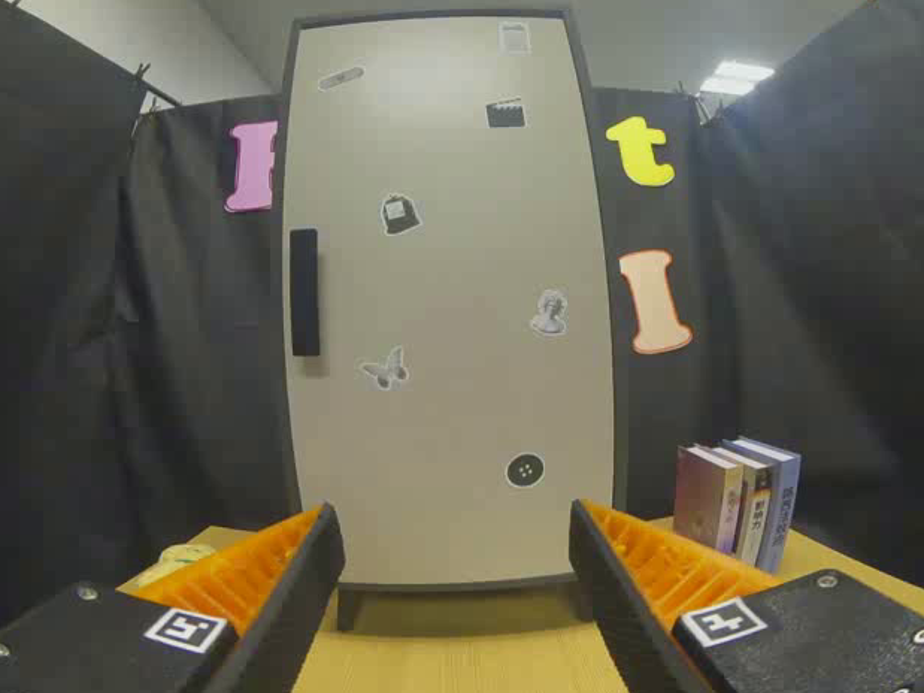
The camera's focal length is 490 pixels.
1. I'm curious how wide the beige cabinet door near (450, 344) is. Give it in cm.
33.0 centimeters
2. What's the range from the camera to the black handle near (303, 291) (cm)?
47.7 centimeters
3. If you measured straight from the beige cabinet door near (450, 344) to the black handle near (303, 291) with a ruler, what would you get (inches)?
6.3 inches
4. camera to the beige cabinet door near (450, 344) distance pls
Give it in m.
0.485 meters
